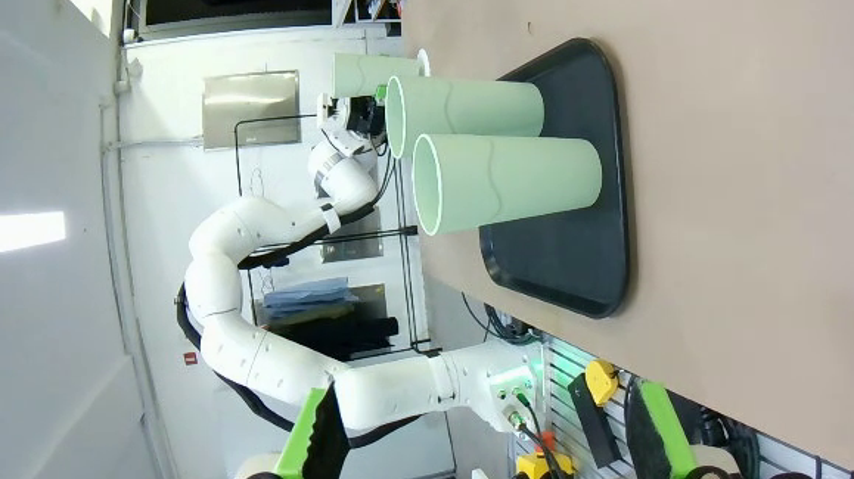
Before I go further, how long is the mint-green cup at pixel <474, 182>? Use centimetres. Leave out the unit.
17.2
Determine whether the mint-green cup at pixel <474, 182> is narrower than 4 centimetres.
No.
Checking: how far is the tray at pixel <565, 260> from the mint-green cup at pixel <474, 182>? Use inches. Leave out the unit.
7.0
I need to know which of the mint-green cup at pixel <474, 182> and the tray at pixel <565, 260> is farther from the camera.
tray
